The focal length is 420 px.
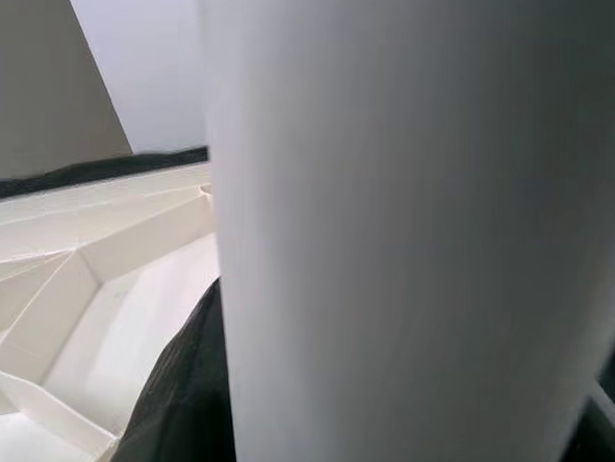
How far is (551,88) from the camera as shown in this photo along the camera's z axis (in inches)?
1.72

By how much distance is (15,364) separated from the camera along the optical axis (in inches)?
10.79

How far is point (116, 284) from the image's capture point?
1.161 ft

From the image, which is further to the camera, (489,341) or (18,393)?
(18,393)

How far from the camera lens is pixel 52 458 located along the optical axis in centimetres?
22.4

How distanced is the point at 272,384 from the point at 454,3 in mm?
52

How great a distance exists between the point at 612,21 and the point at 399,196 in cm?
2.7

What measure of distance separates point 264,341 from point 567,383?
0.044 m

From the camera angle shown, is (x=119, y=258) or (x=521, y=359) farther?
(x=119, y=258)

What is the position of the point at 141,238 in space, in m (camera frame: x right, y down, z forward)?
(-0.148, 0.007, 0.377)

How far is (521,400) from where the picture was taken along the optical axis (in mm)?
60

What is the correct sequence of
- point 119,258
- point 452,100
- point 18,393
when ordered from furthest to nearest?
1. point 119,258
2. point 18,393
3. point 452,100

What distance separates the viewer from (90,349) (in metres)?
0.295

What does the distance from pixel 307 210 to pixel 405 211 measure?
0.036 ft

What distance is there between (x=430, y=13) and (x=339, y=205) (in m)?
0.021

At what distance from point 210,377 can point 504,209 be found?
5.0 cm

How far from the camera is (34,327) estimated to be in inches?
11.61

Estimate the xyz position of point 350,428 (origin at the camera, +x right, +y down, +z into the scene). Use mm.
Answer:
(6, 27, 58)

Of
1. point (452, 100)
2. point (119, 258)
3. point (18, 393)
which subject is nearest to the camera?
point (452, 100)

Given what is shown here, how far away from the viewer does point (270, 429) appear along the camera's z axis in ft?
0.207

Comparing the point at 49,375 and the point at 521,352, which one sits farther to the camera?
the point at 49,375

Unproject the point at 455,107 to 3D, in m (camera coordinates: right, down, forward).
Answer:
(0.015, -0.013, 0.044)

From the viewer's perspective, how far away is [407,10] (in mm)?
40
